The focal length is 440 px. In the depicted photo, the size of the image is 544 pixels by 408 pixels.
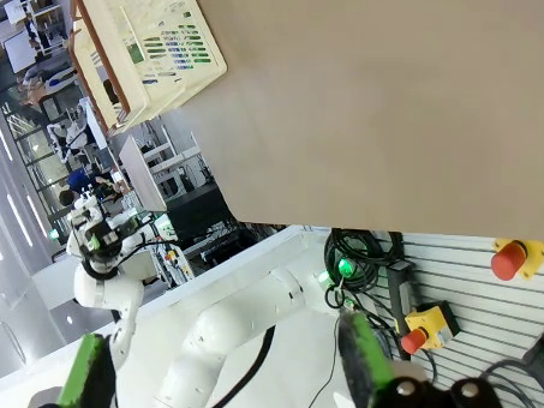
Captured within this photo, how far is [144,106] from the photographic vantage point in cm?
67.7

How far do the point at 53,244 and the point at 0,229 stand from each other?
1044 millimetres

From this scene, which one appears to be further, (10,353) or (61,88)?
(61,88)

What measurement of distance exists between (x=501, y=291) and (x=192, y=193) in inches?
109.59

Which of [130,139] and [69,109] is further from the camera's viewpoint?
[69,109]

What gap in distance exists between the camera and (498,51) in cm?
31.9

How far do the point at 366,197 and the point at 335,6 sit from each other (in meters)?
0.254

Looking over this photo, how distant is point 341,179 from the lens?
2.013ft

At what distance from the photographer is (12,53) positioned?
5.253 m

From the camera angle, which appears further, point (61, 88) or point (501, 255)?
point (61, 88)

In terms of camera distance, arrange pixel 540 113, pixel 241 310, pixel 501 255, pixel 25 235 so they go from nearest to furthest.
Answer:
1. pixel 540 113
2. pixel 501 255
3. pixel 241 310
4. pixel 25 235

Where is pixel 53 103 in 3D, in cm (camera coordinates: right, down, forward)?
(-307.3, -144.8, 553.7)

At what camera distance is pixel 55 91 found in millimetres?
5449

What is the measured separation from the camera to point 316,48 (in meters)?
0.522

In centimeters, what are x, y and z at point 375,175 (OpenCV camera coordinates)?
(13.2, -3.6, 54.4)

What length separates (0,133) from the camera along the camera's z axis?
17.543 ft

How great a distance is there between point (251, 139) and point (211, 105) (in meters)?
0.150

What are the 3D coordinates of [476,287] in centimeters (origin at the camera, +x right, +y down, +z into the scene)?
(33.6, 13.3, 65.4)

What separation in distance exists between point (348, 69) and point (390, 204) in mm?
177

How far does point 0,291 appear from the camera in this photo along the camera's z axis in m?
3.978

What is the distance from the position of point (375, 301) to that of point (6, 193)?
573.2 centimetres

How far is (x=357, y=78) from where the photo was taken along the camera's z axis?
0.490 m

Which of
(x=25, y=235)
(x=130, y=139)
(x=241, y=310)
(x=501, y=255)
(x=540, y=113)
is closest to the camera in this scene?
(x=540, y=113)
